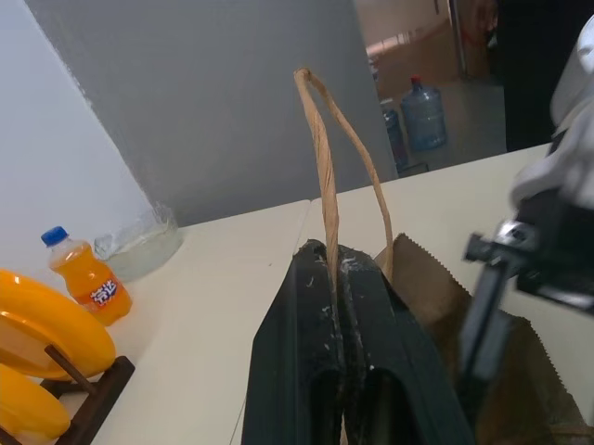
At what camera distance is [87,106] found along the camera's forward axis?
0.71 meters

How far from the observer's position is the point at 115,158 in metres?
0.75

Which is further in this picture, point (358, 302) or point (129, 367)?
point (129, 367)

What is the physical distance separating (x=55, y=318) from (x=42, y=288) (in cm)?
3.0

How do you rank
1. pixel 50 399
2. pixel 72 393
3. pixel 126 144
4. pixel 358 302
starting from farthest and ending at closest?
pixel 126 144 > pixel 72 393 > pixel 50 399 > pixel 358 302

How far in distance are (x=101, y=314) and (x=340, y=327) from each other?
526mm

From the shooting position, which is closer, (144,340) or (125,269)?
(144,340)

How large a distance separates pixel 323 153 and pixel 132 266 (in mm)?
591

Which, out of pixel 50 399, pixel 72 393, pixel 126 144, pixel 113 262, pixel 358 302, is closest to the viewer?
pixel 358 302

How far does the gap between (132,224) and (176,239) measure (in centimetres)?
11.9

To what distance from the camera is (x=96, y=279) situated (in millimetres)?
489

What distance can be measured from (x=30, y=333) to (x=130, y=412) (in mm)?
123

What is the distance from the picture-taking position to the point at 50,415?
314 mm

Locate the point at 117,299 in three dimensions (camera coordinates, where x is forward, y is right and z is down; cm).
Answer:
(51.3, -25.2, 10.7)

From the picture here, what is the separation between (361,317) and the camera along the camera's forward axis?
2.49 inches

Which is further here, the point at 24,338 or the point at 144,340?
the point at 144,340

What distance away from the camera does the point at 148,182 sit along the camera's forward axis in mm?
786

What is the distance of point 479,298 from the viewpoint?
14.2cm

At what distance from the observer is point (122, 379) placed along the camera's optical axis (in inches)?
15.82

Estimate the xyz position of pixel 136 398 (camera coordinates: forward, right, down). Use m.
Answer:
(0.381, -0.168, 0.183)

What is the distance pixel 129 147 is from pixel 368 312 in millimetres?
794

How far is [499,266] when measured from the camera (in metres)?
0.14

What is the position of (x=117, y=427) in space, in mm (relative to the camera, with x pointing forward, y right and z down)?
(357, -176, 201)
